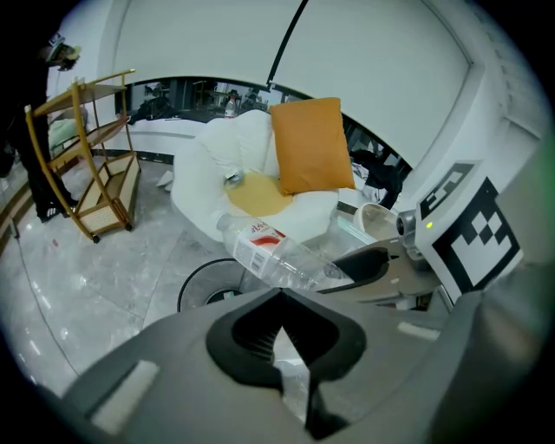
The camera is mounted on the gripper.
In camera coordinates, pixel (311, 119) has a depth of 53.8cm.
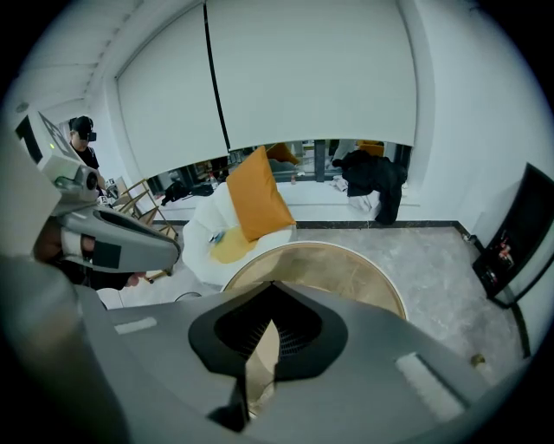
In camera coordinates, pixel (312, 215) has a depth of 117.8cm.
